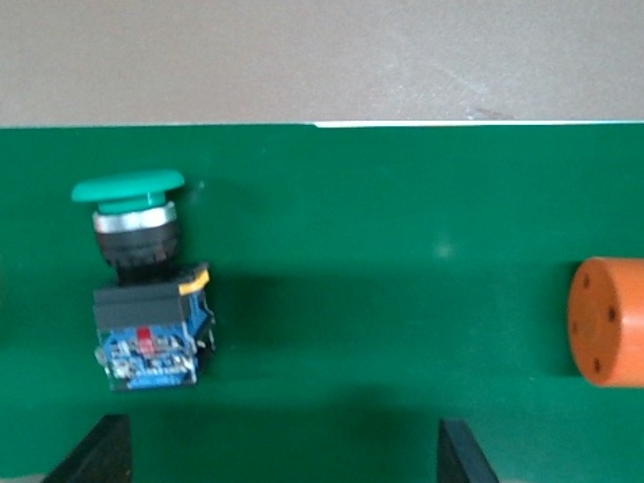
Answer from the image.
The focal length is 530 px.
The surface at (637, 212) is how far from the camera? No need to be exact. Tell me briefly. About 194 millimetres from the camera.
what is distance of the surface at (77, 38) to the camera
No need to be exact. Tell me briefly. Roughly 274 millimetres.
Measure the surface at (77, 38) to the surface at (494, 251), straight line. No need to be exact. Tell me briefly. Somewhere around 235 millimetres.
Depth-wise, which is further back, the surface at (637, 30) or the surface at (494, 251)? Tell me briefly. The surface at (637, 30) is farther.
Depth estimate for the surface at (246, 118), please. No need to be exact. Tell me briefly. Maybe 272 millimetres.
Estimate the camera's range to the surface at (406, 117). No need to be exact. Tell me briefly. It's 265 millimetres away.
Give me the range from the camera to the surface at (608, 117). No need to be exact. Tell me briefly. Roughly 258 millimetres from the viewpoint.
